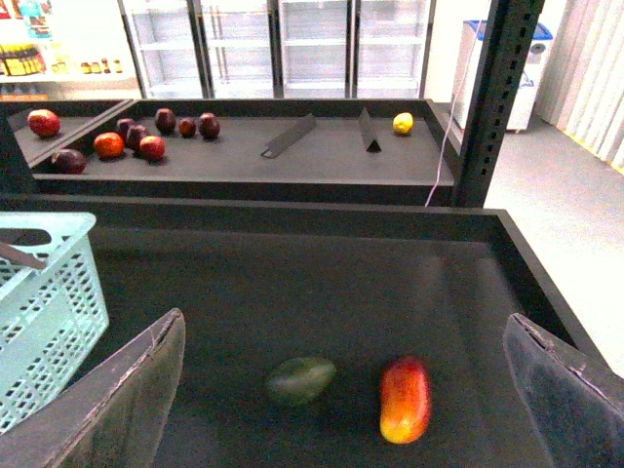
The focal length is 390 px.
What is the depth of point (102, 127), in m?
1.306
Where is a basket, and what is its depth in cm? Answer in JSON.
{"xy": [53, 309], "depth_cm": 48.7}
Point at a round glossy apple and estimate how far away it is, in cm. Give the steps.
Position in the image: (44, 122)
Edge pixels: (43, 109), (43, 136)
Size in pixels = 136 - 109 = 27 px
Physical size: about 9.8 cm
Depth = focal length * physical size / size in pixels = 390 * 9.8 / 27 = 141.6 cm
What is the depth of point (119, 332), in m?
0.613
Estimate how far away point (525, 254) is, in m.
0.692
